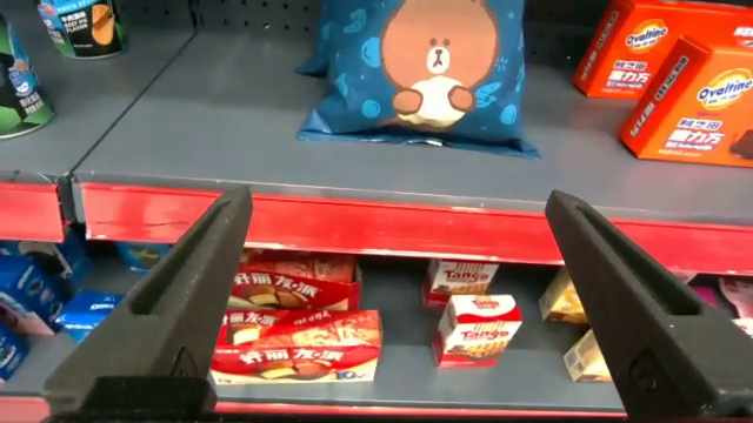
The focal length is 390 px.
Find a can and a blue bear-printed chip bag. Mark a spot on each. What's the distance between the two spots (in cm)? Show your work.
Can: pixel (82, 21), depth ≈ 37.4 cm
Blue bear-printed chip bag: pixel (427, 75), depth ≈ 28.4 cm
Difference in the image plane ≈ 33.8 cm
Depth difference = 37.4 - 28.4 = 9.0 cm
Total distance = sqrt(difference in the image plane^2 + depth difference^2) = sqrt(33.8^2 + 9.0^2) = 35.0 cm
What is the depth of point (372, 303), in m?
0.688
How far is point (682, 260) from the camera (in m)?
0.309
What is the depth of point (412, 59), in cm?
27.9
